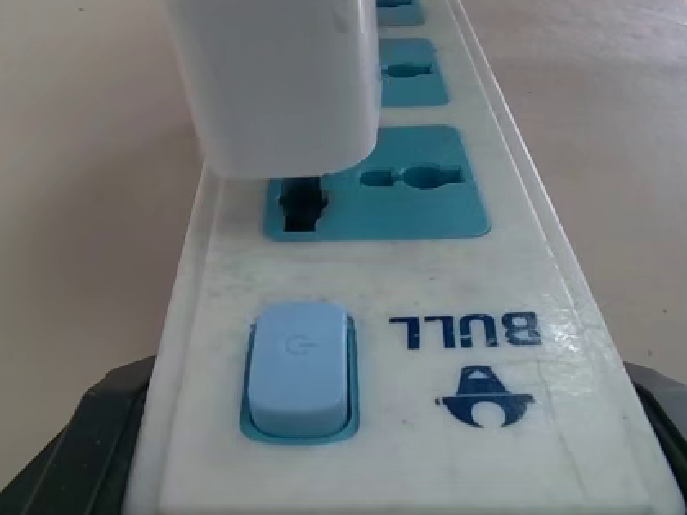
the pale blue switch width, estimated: 0.4 in
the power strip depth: 3.1 in
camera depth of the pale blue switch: 2.8 in
